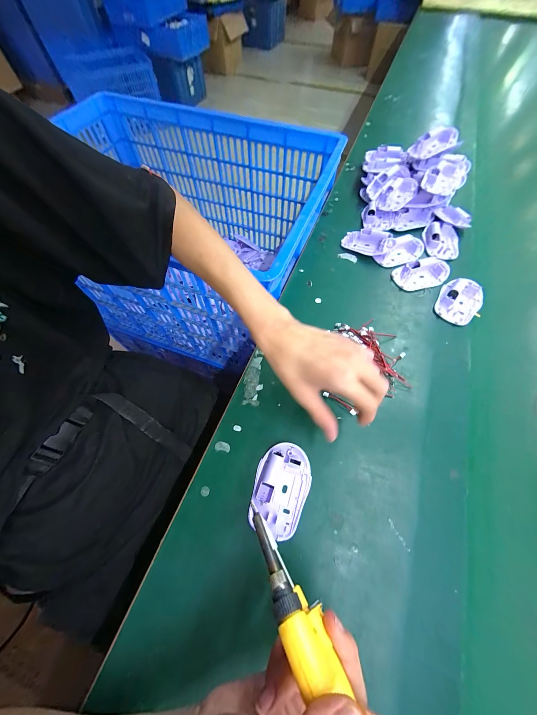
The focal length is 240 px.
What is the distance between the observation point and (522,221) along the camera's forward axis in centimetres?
142.2

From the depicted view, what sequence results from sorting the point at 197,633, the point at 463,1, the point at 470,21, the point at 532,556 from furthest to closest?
the point at 463,1 → the point at 470,21 → the point at 532,556 → the point at 197,633

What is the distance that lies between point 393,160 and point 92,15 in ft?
8.205

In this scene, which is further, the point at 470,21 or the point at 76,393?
the point at 470,21

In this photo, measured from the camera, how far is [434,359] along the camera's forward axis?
1.168 feet

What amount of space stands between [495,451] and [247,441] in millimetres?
320

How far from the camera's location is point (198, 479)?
0.959ft

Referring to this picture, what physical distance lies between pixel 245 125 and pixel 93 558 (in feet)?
2.807

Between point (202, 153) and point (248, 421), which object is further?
point (202, 153)

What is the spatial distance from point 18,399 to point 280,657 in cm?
32.8

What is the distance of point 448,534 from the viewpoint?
260 mm

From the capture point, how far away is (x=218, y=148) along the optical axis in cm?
62.5

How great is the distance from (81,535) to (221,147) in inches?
32.81

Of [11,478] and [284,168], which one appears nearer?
[11,478]

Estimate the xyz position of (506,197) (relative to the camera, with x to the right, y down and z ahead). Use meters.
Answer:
(1.438, -0.967, 1.466)

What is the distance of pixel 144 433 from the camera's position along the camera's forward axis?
35.9 cm

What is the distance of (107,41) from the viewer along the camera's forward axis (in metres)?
1.667

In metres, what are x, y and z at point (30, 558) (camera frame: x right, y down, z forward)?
(-0.285, 0.240, 0.290)

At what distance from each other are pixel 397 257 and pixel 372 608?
0.500m

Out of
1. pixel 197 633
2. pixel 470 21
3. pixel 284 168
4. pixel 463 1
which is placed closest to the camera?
pixel 197 633

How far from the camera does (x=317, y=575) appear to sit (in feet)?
0.803

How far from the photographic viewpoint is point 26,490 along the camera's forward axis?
28.1cm

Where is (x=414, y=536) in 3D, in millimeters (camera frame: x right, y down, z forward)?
(156, 192, 260)
